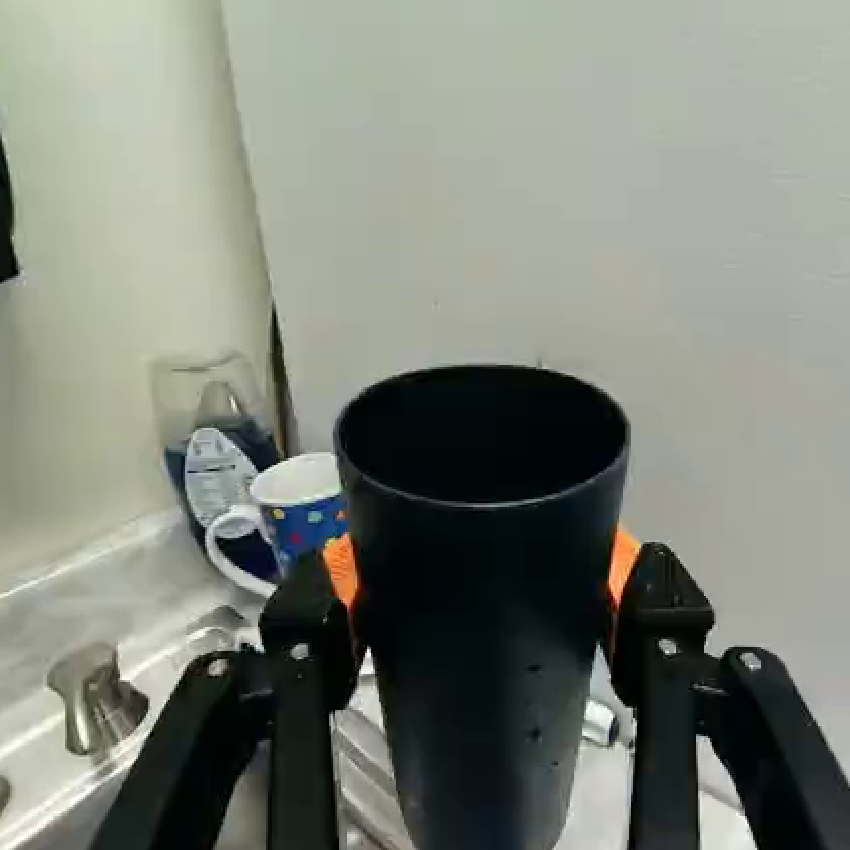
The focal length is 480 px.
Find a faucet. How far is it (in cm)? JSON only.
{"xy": [106, 711], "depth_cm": 34.0}
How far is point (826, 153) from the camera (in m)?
0.177
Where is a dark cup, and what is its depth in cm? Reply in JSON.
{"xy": [481, 473], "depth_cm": 16.7}
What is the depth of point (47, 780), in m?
0.317
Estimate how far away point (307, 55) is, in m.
0.319
